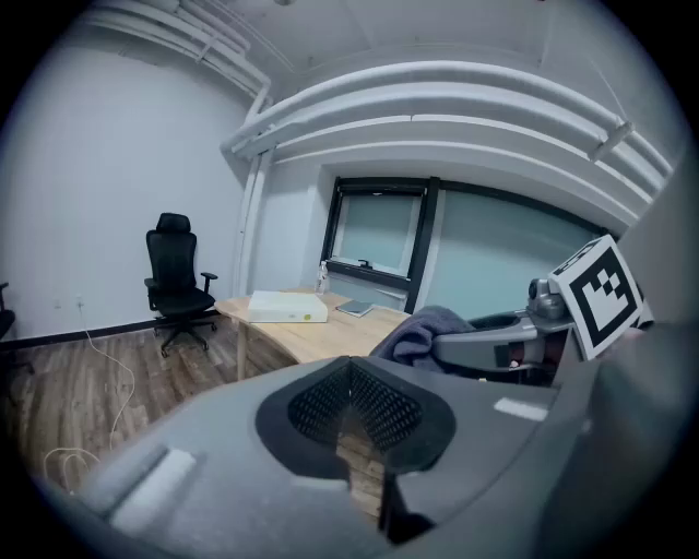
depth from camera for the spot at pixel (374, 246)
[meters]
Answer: Maybe 1.516 m.
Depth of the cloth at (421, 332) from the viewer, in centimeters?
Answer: It's roughly 14.7 cm from the lens.
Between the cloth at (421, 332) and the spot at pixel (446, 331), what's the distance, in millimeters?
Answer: About 26 mm apart.
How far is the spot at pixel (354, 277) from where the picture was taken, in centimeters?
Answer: Approximately 159.1 cm.
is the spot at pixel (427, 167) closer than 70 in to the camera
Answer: yes
